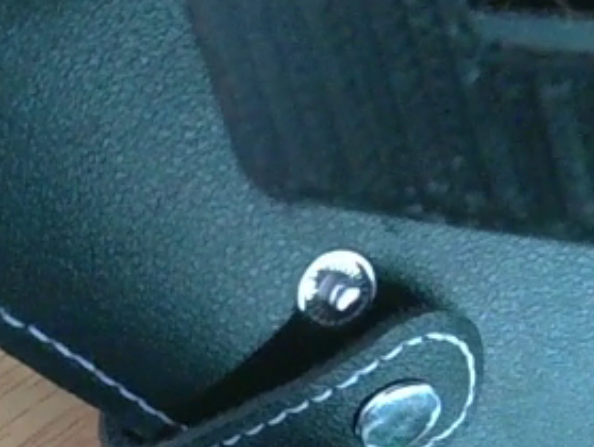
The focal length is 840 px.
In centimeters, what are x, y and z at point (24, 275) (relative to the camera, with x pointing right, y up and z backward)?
(-2.5, -0.5, -7.4)

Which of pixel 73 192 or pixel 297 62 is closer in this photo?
pixel 297 62

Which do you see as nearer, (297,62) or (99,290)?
(297,62)

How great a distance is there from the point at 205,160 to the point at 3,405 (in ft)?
0.13

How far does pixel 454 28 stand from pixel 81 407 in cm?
7.2

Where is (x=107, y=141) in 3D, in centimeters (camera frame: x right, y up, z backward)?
(-1.7, 0.7, -7.4)

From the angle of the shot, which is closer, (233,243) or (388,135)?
(388,135)

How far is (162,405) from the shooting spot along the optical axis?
3.33 inches

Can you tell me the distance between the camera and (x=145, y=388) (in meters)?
0.08

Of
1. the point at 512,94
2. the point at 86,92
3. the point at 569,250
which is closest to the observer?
the point at 512,94

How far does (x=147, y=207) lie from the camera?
0.252 feet

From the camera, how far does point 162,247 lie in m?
0.08

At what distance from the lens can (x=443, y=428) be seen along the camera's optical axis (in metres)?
0.09

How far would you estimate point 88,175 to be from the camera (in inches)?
2.91

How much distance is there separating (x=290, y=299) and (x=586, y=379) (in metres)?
0.04

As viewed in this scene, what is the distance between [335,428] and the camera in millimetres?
88

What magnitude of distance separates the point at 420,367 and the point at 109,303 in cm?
3.3

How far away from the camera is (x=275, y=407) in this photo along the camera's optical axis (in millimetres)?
85

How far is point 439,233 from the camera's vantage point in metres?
0.09

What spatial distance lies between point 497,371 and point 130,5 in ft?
0.19

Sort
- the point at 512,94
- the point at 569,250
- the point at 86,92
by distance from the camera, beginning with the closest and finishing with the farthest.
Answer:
1. the point at 512,94
2. the point at 86,92
3. the point at 569,250

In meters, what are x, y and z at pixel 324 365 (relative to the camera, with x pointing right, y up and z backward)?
(0.003, -0.015, -0.086)
